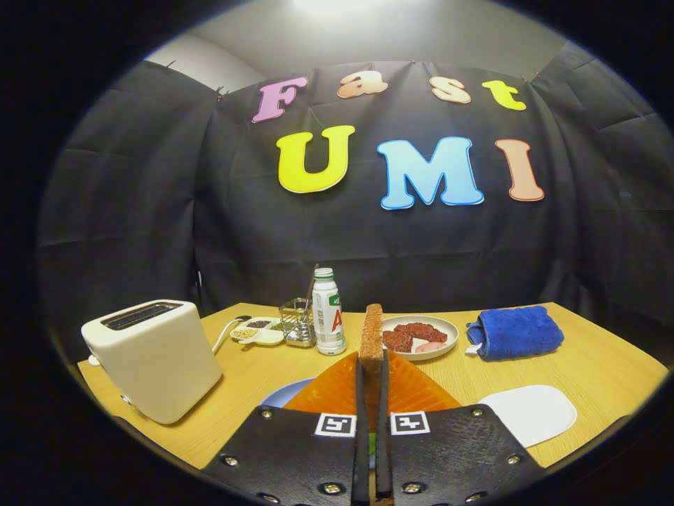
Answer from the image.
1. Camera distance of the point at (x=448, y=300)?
roughly 72.9 centimetres
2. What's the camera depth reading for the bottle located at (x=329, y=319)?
roughly 44.7 centimetres
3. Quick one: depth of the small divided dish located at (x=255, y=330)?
roughly 55.1 centimetres
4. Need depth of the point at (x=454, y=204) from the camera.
roughly 71.3 centimetres
